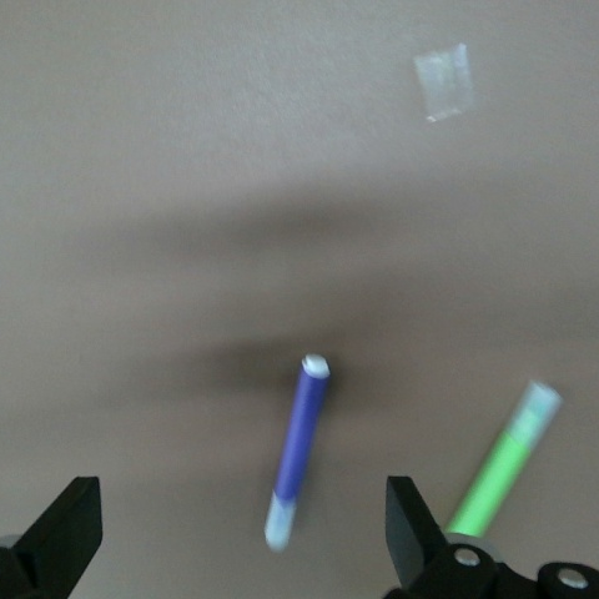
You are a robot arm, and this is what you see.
- If I put my fingers on the right side of the green pen at pixel 503,474, from the camera's view, are they between the green pen at pixel 503,474 and the purple pen at pixel 297,449? Answer in JSON.
- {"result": "no"}
- Looking from the camera, should the label 'the green pen at pixel 503,474 is on the left of the purple pen at pixel 297,449' be rejected? Answer in JSON.
- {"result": "yes"}
